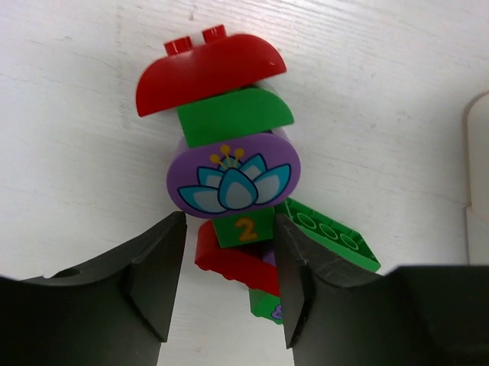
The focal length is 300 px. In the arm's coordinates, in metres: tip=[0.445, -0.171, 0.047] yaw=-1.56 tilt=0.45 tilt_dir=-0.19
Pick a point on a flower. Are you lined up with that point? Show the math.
Flower: at (234, 186)
Spot straight below the gripper: (227, 218)
Offset right in the image ≈ 0.004 m
Offset up in the image ≈ 0.019 m
Image right, in the arm's axes = (cos(yaw), sin(yaw)) = (cos(-1.56), sin(-1.56)) = (0.011, -1.000)
Image up, in the arm's axes = (-sin(yaw), cos(yaw)) = (1.000, 0.011)
Move = offset right × image right + offset up × image up = 0.004 × (0.011, -1.000) + 0.019 × (1.000, 0.011) = (0.019, -0.004) m
New position = tip + move = (0.445, -0.171) + (0.019, -0.004) = (0.464, -0.175) m
Length of the move = √(0.019² + (-0.004)²) = 0.019 m
Lined up (within 0.02 m)? 0.019 < 0.02, so yes
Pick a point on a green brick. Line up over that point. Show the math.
Green brick: at (241, 112)
Spot straight below the gripper: (227, 218)
Offset right in the image ≈ 0.007 m
Offset up in the image ≈ 0.054 m
Image right, in the arm's axes = (cos(yaw), sin(yaw)) = (cos(-1.56), sin(-1.56)) = (0.011, -1.000)
Image up, in the arm's axes = (-sin(yaw), cos(yaw)) = (1.000, 0.011)
Move = offset right × image right + offset up × image up = 0.007 × (0.011, -1.000) + 0.054 × (1.000, 0.011) = (0.054, -0.006) m
New position = tip + move = (0.445, -0.171) + (0.054, -0.006) = (0.499, -0.177) m
Length of the move = √(0.054² + (-0.006)²) = 0.054 m
Already lined up (within 0.02 m)? 0.054 ≥ 0.02, so no
